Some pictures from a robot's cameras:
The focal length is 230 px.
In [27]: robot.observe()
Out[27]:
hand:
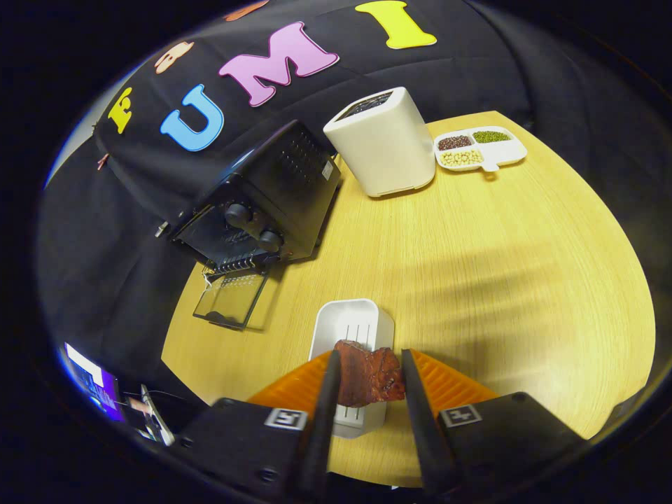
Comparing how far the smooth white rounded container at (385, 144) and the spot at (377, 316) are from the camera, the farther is the smooth white rounded container at (385, 144).
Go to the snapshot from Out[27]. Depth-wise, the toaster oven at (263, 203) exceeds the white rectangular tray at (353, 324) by 1.8 inches.
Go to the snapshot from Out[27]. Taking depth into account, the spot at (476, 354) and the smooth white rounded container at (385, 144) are 11.8 inches apart.
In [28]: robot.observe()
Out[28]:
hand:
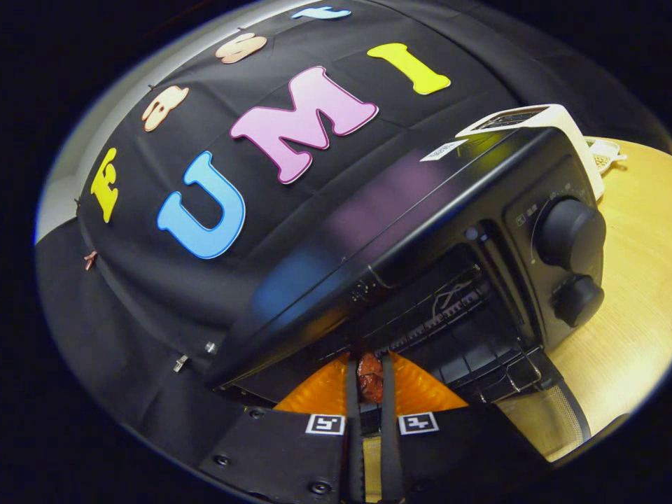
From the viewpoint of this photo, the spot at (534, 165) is 2.2 inches away.
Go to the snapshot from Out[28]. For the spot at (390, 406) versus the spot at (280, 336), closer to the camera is the spot at (390, 406).
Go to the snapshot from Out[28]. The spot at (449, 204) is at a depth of 2.8 inches.
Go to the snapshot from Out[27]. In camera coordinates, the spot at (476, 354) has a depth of 6.2 inches.
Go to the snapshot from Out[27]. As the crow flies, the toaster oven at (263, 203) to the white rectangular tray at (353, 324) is 8.2 inches.
